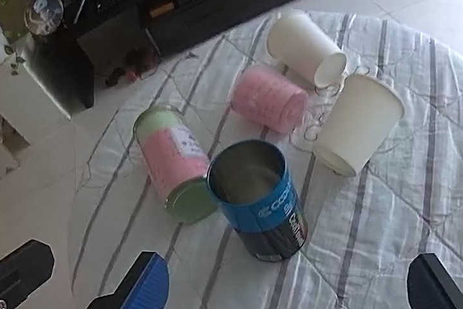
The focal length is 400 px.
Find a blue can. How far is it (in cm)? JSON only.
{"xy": [259, 200], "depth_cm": 29.7}
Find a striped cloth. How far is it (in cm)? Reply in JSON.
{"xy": [358, 296], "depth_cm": 33.9}
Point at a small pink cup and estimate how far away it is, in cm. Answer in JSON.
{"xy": [268, 97], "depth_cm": 43.7}
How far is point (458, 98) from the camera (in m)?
0.435
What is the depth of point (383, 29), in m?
0.535
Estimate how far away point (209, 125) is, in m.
0.507
